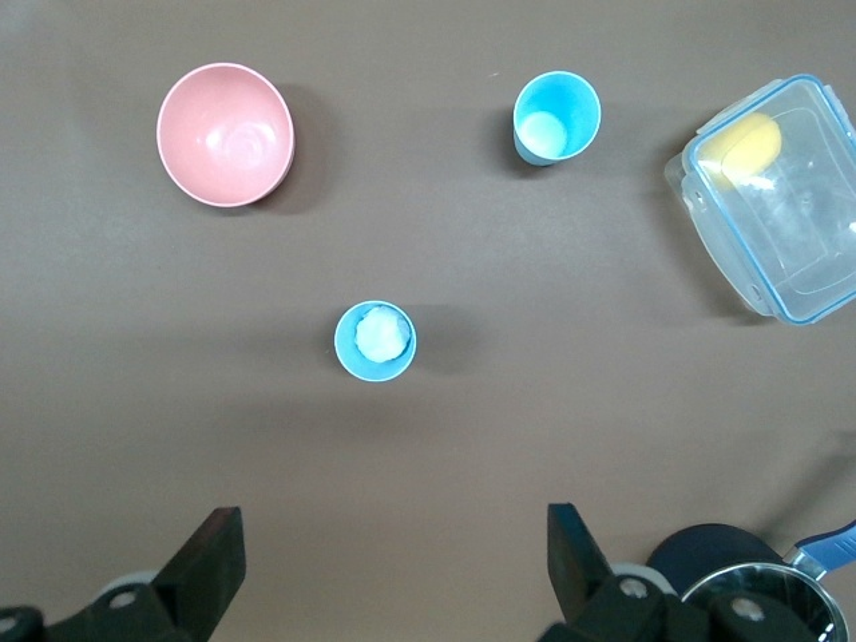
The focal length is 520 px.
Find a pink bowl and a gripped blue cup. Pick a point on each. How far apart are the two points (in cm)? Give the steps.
Pink bowl: pixel (224, 121), depth ~ 52.9 cm
Gripped blue cup: pixel (557, 107), depth ~ 51.4 cm
Offset in the image plane ~ 33.9 cm
Depth offset = 52.9 - 51.4 = 1.5 cm
Straight-line distance = sqrt(offset in the image plane**2 + depth offset**2) = sqrt(33.9**2 + 1.5**2) = 33.9 cm
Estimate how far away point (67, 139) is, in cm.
55.4
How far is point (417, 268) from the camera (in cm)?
55.5
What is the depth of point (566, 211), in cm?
54.1
